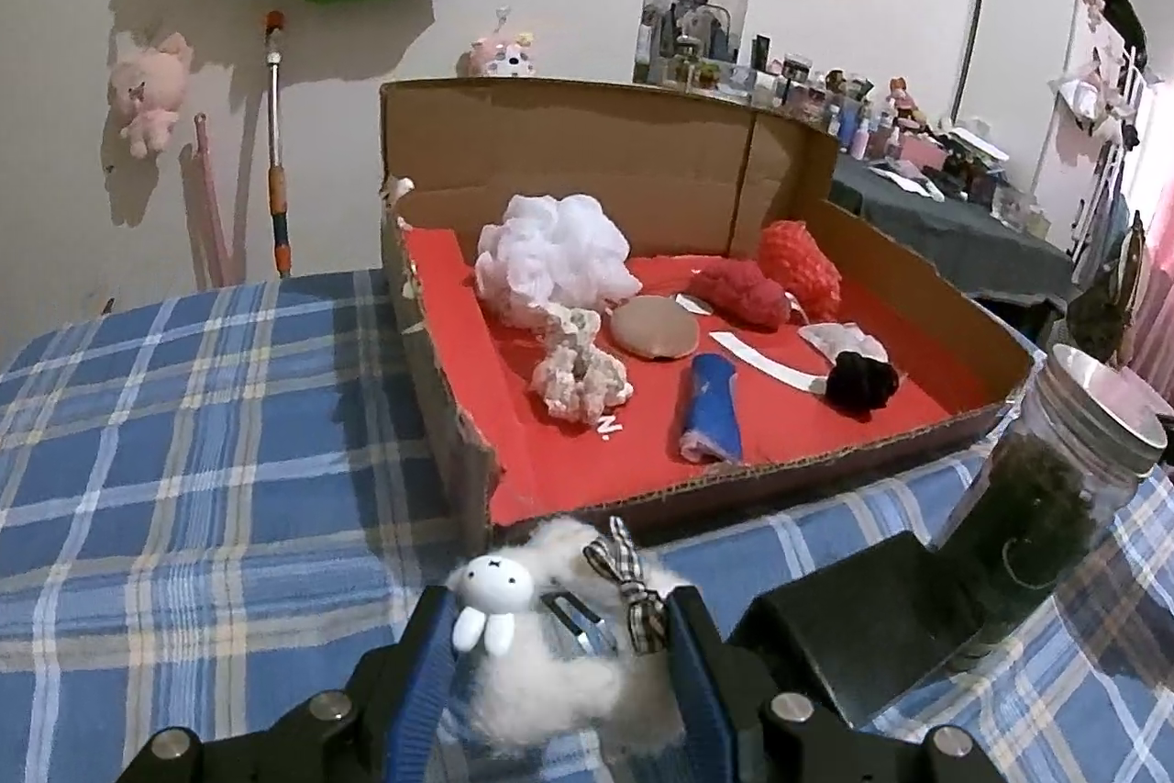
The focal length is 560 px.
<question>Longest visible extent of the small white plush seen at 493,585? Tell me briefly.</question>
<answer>Somewhere around 0.8 inches.</answer>
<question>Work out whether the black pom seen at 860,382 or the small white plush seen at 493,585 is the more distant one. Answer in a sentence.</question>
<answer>That would be the black pom.</answer>
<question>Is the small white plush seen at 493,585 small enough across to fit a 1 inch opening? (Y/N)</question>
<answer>Y</answer>
